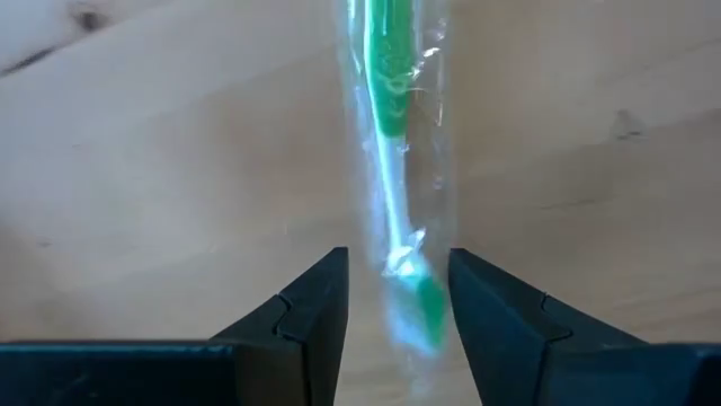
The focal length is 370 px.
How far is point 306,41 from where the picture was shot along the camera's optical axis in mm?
91

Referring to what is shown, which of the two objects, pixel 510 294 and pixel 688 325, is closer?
pixel 510 294

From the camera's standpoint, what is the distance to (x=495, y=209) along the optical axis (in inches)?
4.14

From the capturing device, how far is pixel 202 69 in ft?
0.31

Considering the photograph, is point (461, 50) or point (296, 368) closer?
point (296, 368)

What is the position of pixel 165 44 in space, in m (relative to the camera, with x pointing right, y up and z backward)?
(-0.051, 0.042, -0.094)

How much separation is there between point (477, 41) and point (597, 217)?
2.38 inches

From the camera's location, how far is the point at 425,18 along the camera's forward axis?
8.7 centimetres

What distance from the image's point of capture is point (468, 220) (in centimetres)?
10.7

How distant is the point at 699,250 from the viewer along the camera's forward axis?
10.5cm

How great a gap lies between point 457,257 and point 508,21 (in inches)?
2.34

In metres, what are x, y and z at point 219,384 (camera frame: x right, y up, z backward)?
(-0.014, -0.018, -0.036)

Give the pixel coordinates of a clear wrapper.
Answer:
(393,169)

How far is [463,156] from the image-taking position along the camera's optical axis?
0.10m

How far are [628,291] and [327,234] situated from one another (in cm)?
9.5

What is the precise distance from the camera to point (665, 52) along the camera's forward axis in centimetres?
8.6

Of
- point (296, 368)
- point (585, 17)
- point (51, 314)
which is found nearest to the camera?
point (296, 368)

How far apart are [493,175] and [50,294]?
0.16 metres
